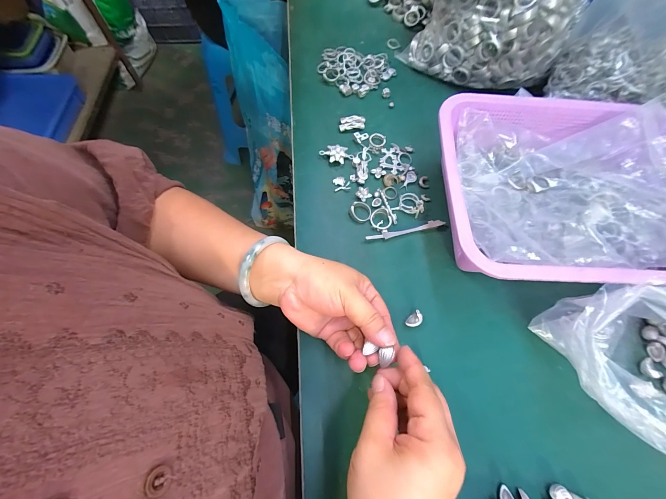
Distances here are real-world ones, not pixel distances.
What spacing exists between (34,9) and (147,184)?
4.607 feet

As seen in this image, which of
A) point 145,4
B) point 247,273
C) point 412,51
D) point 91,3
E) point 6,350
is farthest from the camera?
point 145,4

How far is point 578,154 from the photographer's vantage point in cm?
33.7

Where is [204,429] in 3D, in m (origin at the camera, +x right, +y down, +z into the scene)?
(-0.072, 0.102, 0.159)

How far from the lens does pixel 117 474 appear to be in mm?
126

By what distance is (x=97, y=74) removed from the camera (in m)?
1.175

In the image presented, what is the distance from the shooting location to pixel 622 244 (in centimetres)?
30.7

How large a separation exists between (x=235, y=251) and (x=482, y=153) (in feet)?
1.043

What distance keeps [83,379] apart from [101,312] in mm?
33

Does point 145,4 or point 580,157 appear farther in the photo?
point 145,4

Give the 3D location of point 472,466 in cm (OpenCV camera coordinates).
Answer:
(12.8, 19.9, 25.9)

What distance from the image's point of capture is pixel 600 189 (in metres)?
0.321

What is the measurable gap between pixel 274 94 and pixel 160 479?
0.627 m

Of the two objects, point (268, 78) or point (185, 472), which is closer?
point (185, 472)

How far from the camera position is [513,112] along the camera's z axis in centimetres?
33.6

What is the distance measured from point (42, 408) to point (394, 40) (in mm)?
604

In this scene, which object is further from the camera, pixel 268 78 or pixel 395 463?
pixel 268 78

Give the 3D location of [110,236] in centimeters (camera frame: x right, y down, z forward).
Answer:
(-14.9, -0.9, 19.0)

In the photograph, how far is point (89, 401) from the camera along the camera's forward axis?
0.424 ft

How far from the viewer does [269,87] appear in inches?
23.07

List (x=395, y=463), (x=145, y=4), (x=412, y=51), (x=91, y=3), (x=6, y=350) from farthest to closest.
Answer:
(x=145, y=4) > (x=91, y=3) > (x=412, y=51) > (x=395, y=463) > (x=6, y=350)

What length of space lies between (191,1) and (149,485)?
94.3cm

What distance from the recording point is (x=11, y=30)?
0.993 meters
